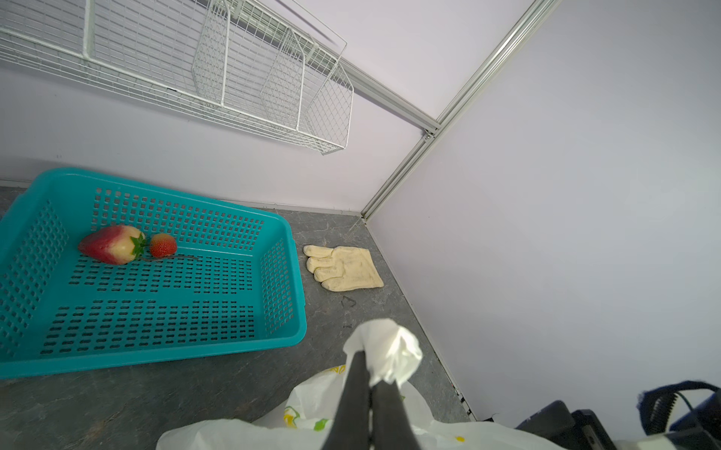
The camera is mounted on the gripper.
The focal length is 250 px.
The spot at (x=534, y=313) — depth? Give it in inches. 25.9 inches
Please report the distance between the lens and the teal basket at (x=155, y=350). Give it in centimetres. 29.4 centimetres
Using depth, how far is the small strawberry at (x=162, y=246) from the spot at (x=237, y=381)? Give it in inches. 9.9 inches
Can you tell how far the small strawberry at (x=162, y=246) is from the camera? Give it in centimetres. 44.0 centimetres
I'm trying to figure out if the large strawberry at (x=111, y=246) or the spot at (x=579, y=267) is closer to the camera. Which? the large strawberry at (x=111, y=246)
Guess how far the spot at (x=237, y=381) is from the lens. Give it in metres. 0.411 metres
